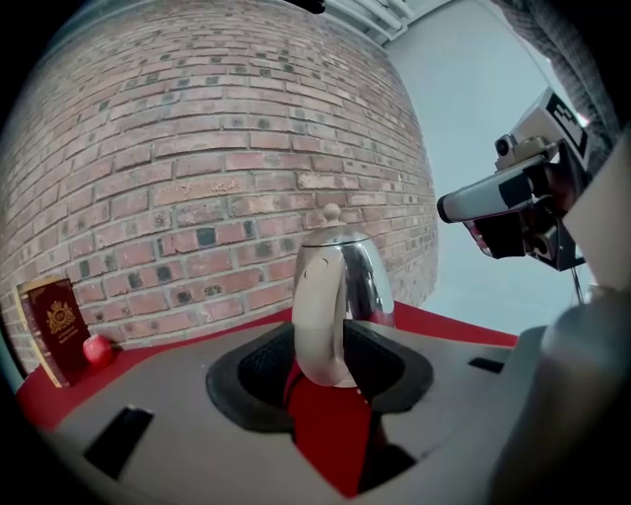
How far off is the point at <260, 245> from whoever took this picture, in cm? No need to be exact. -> 35 cm.
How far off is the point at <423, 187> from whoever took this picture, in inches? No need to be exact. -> 31 in.
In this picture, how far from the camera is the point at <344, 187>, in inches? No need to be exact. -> 18 in.
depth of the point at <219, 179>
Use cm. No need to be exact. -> 29 cm.
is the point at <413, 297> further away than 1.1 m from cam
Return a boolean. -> False
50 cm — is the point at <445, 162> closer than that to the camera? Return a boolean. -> False
